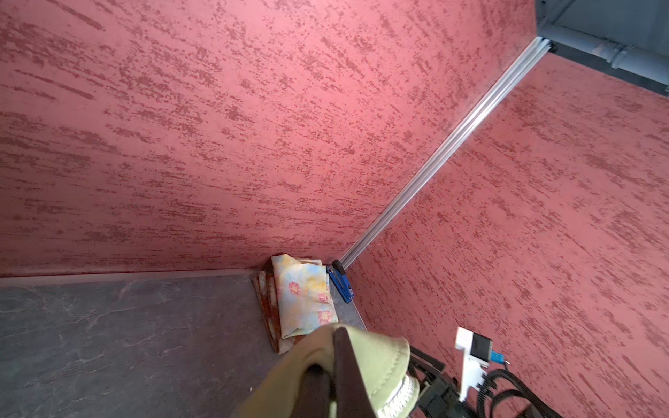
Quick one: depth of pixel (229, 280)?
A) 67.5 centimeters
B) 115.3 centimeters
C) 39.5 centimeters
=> A) 67.5 centimeters
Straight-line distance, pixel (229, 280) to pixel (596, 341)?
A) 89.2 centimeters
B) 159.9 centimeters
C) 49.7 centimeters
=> A) 89.2 centimeters
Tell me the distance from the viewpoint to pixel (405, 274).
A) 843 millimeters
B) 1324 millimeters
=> A) 843 millimeters
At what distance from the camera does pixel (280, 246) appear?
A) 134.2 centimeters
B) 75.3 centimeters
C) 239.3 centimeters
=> B) 75.3 centimeters
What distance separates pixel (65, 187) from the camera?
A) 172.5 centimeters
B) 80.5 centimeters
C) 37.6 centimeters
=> C) 37.6 centimeters
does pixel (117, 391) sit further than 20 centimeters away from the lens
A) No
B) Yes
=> B) Yes
